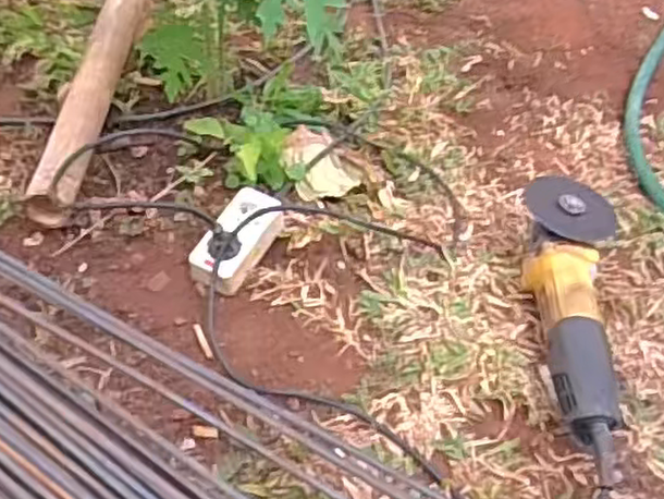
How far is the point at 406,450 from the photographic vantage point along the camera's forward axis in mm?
700

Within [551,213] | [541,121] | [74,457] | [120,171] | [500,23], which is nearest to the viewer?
[74,457]

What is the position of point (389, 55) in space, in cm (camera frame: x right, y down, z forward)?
(8.6, -29.3, 115.4)

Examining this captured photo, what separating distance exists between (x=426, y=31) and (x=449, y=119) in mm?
240

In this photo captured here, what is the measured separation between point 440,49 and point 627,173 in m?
0.36

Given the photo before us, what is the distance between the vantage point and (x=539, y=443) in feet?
2.36

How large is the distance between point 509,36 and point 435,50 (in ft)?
0.44

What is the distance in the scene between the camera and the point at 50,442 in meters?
0.64

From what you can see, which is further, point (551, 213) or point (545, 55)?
point (545, 55)

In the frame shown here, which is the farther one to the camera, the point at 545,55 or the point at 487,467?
the point at 545,55

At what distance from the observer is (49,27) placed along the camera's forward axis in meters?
1.09

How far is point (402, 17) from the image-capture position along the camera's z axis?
125.0 cm

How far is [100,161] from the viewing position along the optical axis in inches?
36.88

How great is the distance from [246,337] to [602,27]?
83.7cm

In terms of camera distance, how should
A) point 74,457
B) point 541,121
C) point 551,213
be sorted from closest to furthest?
point 74,457 < point 551,213 < point 541,121

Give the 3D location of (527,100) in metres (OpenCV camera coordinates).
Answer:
(0.286, -0.218, 1.124)

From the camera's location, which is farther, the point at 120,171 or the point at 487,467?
the point at 120,171

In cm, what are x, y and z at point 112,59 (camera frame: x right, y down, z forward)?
(-28.4, -24.6, 98.9)

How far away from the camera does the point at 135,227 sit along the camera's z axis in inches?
34.05

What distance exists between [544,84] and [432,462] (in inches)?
26.49

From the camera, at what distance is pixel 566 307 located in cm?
75.0

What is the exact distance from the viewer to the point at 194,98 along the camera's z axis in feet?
3.31

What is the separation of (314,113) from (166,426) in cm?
47.8
